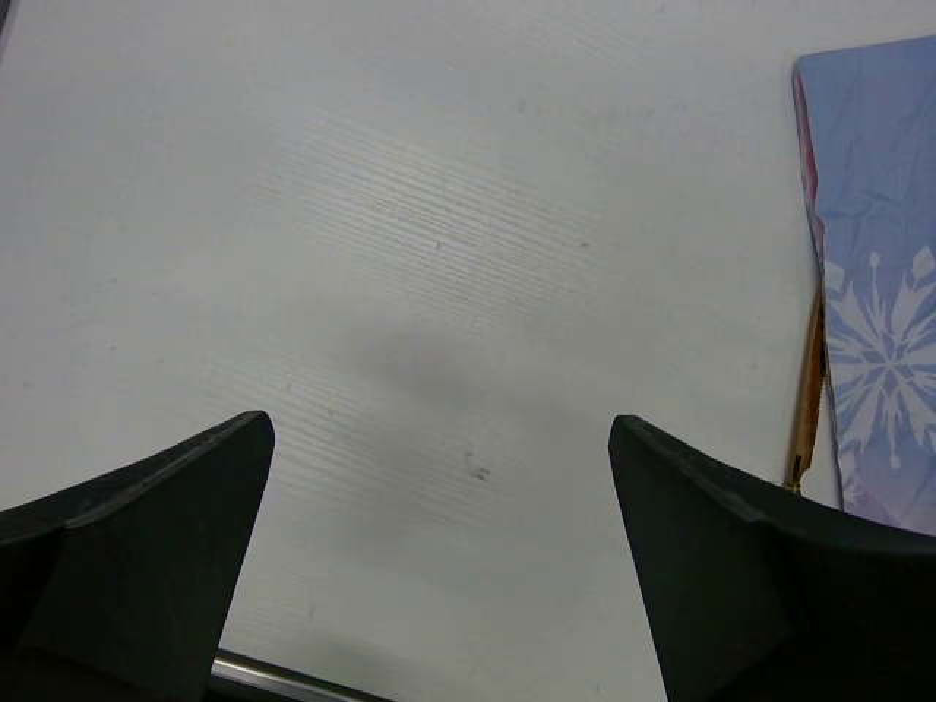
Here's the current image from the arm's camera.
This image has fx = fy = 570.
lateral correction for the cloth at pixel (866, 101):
right: 8in
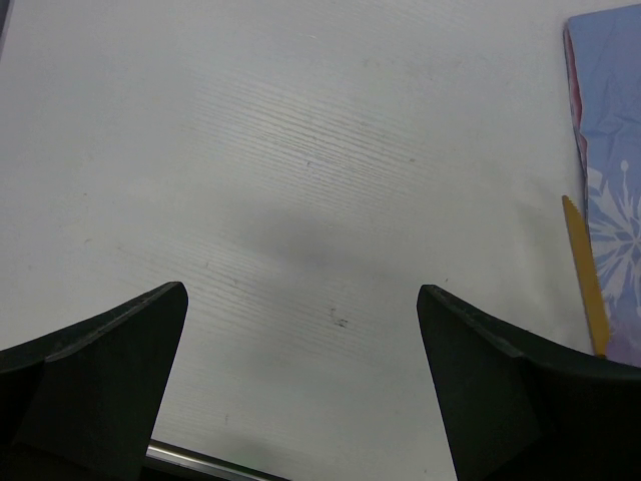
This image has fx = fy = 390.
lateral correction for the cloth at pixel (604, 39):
right: 8in
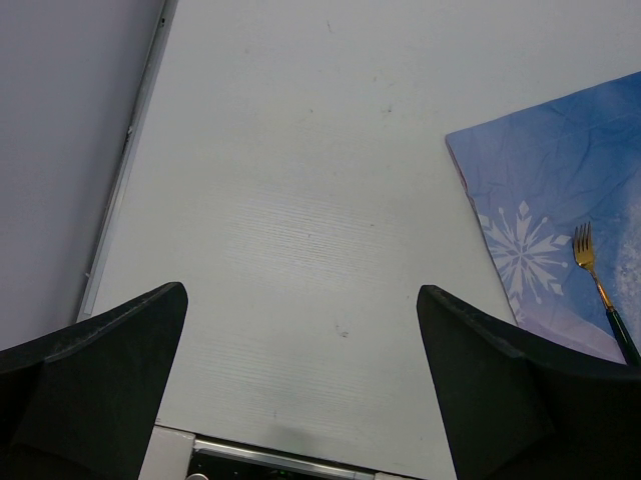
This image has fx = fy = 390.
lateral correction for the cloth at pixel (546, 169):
right: 11in
